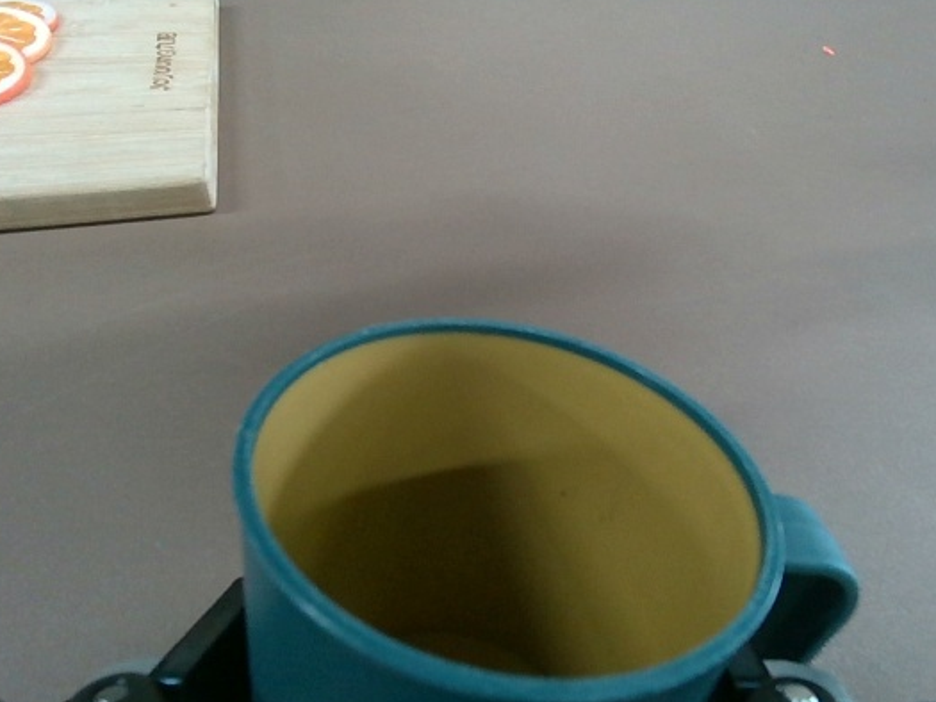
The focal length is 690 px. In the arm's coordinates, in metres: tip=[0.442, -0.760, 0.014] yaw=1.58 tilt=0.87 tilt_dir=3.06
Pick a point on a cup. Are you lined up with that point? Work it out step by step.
Cup: pixel (500, 514)
Going straight down, the gripper lands at: (477, 619)
Gap right in the picture ≈ 0.003 m
Gap up in the picture ≈ 0.009 m
Picture right, in the arm's axes = (cos(yaw), sin(yaw)) = (cos(1.58), sin(1.58)) = (-0.009, 1.000)
Picture up, in the arm's axes = (-sin(yaw), cos(yaw)) = (-1.000, -0.009)
Move = gap right × picture right + gap up × picture up = 0.003 × (-0.009, 1.000) + 0.009 × (-1.000, -0.009) = (-0.009, 0.003) m
Goal = tip + move = (0.442, -0.760) + (-0.009, 0.003) = (0.433, -0.757) m
Length of the move = √((-0.009)² + 0.003²) = 0.009 m
Lined up (within 0.02 m)? 0.009 < 0.02, so yes
